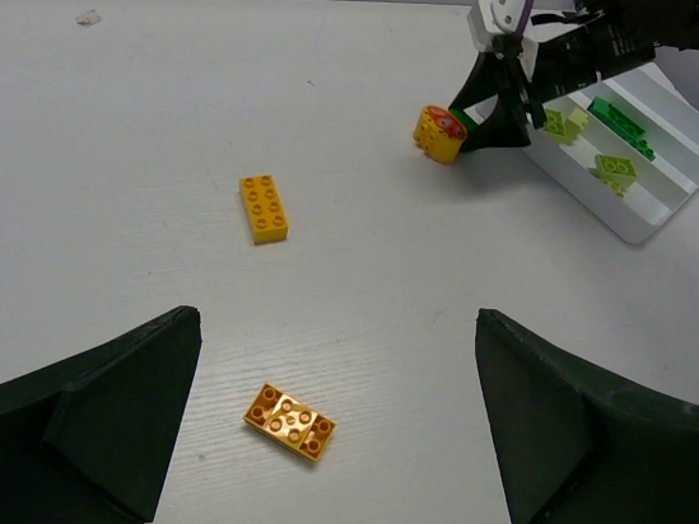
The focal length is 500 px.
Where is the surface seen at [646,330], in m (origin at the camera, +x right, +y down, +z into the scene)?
(0.306, 0.070, 0.509)

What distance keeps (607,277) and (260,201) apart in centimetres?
37.7

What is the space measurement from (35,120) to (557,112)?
0.593m

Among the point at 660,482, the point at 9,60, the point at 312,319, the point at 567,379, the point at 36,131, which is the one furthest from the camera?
the point at 9,60

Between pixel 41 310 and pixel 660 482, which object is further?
pixel 41 310

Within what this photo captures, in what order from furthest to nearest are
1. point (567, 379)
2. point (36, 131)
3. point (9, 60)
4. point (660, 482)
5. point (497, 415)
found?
point (9, 60)
point (36, 131)
point (497, 415)
point (567, 379)
point (660, 482)

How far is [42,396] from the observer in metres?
0.081

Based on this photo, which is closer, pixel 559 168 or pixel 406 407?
pixel 406 407

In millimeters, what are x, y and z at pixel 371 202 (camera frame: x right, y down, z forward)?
(23, -61, 521)

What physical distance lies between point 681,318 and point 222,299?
47.6 centimetres

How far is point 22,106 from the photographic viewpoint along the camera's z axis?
494mm

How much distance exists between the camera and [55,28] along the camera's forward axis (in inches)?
21.93

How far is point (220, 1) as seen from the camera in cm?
64.4

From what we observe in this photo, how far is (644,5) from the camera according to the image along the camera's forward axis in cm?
41.1

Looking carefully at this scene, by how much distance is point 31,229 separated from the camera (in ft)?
1.407

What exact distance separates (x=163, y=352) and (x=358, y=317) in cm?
33.2

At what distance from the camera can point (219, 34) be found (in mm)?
609

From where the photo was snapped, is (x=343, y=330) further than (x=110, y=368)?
Yes

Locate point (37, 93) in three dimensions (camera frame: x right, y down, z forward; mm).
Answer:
(-317, -172, 506)

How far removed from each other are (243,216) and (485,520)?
334 mm

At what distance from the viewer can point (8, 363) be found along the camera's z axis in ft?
1.217

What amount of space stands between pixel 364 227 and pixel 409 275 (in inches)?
2.64

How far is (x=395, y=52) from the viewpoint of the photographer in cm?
66.5
